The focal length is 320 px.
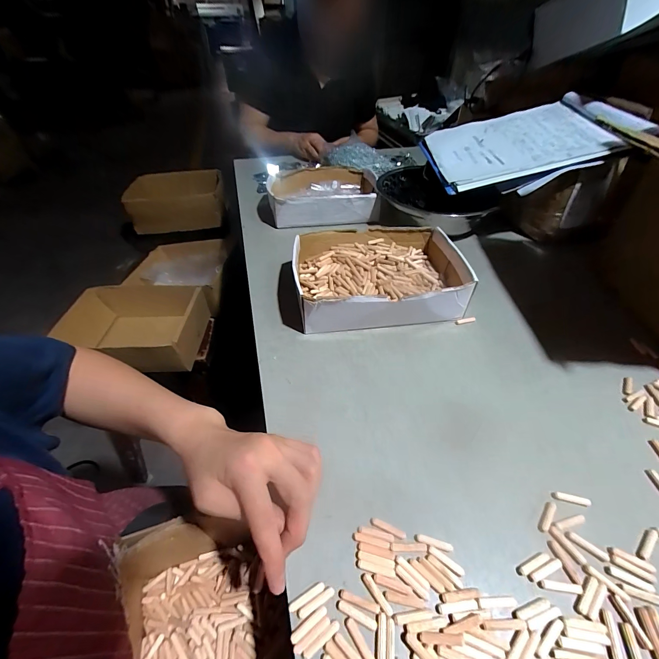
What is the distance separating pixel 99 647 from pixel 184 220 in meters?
1.223

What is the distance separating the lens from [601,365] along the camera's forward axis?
0.412 meters

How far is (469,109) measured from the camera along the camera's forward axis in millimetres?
997

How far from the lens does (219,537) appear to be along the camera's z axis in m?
0.352

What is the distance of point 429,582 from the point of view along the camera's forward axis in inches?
9.80

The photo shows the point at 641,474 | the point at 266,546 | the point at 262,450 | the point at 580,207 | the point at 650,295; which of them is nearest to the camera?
the point at 266,546

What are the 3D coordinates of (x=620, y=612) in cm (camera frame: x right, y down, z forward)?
(21.9, 21.3, 23.9)

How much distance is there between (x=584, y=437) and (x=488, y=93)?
101.2cm

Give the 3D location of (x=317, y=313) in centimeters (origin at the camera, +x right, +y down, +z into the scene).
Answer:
(-1.6, -2.2, 42.0)

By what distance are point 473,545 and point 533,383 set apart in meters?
0.214

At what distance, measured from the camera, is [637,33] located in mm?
520

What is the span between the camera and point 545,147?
54.1cm

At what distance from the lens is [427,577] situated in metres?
0.252

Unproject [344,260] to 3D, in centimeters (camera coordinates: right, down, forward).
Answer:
(2.4, -11.3, 52.0)

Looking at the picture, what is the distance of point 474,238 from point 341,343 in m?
0.408

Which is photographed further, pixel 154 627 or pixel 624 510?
pixel 154 627

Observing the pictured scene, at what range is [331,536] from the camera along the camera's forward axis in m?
0.273

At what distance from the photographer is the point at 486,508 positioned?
11.40 inches

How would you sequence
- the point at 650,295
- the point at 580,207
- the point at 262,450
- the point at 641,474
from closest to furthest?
1. the point at 262,450
2. the point at 641,474
3. the point at 650,295
4. the point at 580,207

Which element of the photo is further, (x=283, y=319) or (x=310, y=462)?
(x=283, y=319)

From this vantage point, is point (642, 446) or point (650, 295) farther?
point (650, 295)

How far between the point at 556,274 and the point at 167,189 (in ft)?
4.159

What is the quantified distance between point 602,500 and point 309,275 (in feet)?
1.435
